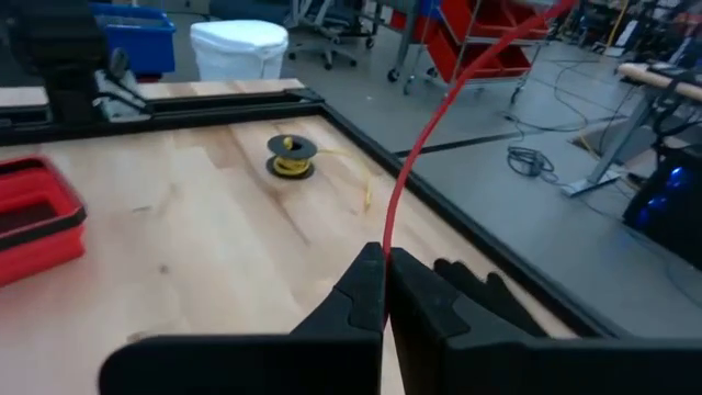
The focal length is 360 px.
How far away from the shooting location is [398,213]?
1.499ft

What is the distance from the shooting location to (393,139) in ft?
7.804

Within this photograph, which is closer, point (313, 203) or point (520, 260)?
point (520, 260)

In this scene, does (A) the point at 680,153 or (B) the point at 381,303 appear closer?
(B) the point at 381,303

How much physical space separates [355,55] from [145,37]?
2653 millimetres

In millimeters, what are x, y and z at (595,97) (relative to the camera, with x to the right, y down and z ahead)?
(2827, -1192, 4107)

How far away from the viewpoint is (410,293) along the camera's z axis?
0.251 feet

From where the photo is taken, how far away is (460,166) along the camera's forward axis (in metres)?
2.243

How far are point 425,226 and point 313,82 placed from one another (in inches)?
110.33

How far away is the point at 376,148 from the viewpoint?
1.823 feet

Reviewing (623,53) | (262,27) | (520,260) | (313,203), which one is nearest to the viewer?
(520,260)

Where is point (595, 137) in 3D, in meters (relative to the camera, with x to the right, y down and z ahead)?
(2.108, -0.535, 3.064)

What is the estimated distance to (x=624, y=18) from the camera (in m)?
4.568

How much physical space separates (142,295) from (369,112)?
2.524 meters

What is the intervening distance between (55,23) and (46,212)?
8.25 inches

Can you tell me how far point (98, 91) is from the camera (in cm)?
46.0

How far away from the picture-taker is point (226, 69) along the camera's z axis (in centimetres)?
154.3
